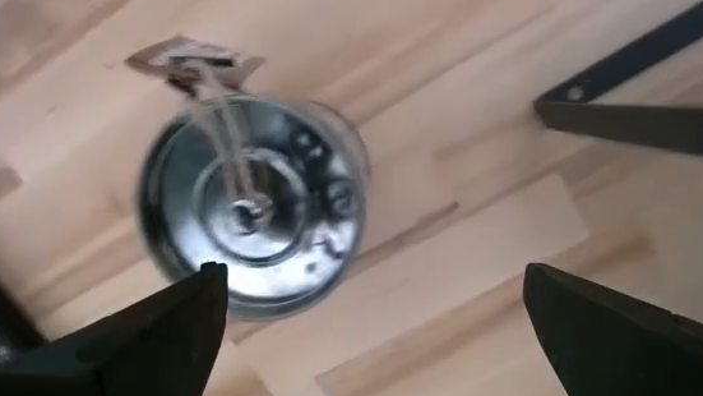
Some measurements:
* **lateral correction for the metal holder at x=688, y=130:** right
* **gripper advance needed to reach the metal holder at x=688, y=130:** 1 centimetre
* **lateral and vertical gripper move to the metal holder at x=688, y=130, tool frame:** right: 8.0 cm; up: 3.9 cm
